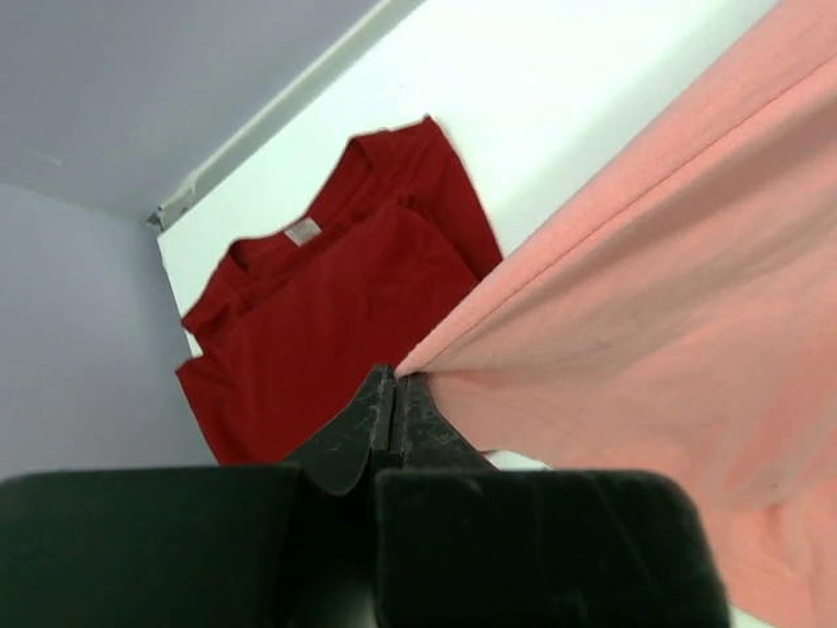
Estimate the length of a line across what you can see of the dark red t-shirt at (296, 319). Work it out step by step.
Real size ~ 28.6 cm
Edges: (194, 410), (465, 171)
Apparent size = sqrt((465 - 194)**2 + (410 - 171)**2) = 361 px
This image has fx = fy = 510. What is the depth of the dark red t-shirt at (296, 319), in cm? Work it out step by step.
Distance from the camera = focal length * real size / apparent size = 510 * 28.6 / 361 = 40.4 cm
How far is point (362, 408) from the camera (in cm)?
10.9
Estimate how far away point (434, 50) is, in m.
0.406
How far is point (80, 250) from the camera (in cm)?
47.7
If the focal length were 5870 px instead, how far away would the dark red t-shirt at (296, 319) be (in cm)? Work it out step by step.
Distance from the camera = focal length * real size / apparent size = 5870 * 28.6 / 361 = 465.0 cm
